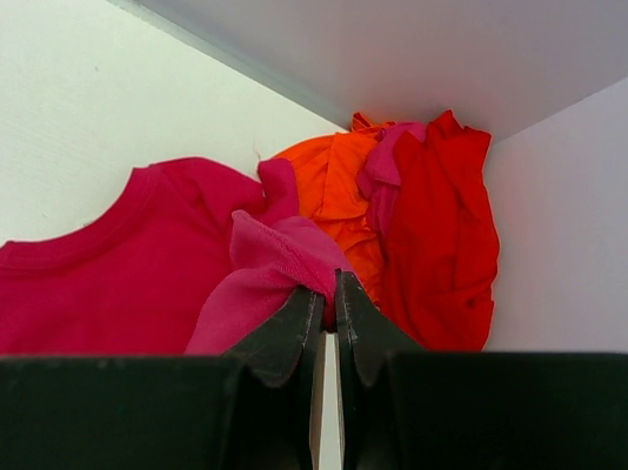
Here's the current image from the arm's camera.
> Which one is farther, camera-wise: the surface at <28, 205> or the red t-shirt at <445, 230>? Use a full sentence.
Depth comparison of the surface at <28, 205> and the red t-shirt at <445, 230>: the farther is the red t-shirt at <445, 230>.
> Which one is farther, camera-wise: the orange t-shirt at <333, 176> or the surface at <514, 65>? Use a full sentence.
Depth comparison of the orange t-shirt at <333, 176> and the surface at <514, 65>: the farther is the orange t-shirt at <333, 176>.
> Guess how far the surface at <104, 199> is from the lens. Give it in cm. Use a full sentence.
The surface at <104, 199> has a depth from the camera of 48.4 cm.
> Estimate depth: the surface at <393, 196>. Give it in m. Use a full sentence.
Relative to the camera, the surface at <393, 196> sits at a depth of 0.575 m.
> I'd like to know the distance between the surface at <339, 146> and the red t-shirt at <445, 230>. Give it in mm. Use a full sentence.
Going straight from the surface at <339, 146> to the red t-shirt at <445, 230> covers 186 mm.
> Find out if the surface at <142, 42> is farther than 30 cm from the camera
Yes
